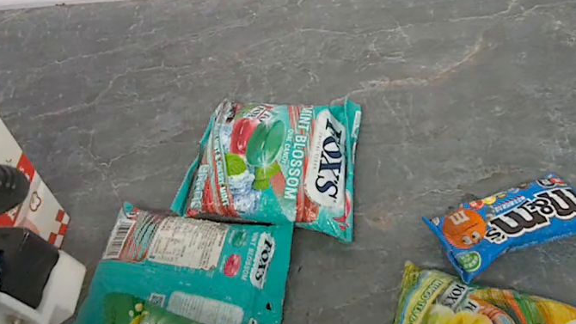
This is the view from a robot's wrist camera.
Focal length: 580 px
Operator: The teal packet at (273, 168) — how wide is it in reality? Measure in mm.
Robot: 134mm
